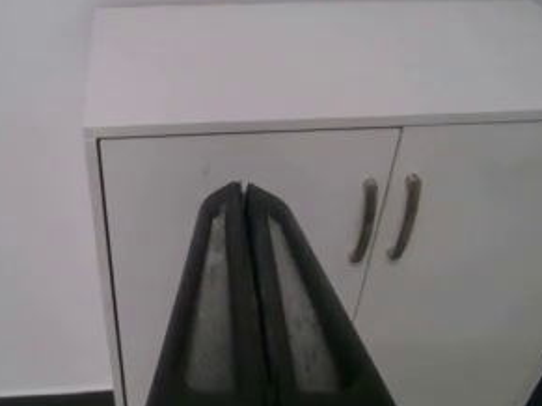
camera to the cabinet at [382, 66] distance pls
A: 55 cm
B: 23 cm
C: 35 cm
A
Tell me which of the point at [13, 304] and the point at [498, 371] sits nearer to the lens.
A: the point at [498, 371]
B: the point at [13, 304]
A
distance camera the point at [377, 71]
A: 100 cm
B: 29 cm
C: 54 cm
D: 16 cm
C
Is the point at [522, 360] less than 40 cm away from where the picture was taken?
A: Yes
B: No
B
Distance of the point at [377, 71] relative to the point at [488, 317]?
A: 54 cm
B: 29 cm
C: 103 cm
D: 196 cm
B
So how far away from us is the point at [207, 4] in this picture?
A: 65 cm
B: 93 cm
A
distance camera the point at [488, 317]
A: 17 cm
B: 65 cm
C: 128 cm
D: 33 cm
B
